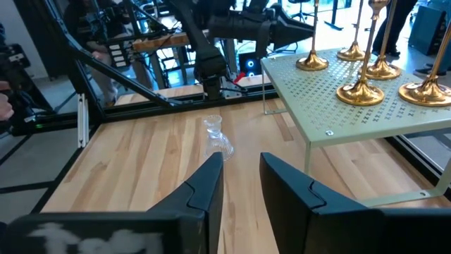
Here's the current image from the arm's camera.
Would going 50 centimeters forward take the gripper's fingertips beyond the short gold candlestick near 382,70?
Yes

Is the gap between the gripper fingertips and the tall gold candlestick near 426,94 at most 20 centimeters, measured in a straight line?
No

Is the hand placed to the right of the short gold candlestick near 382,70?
No

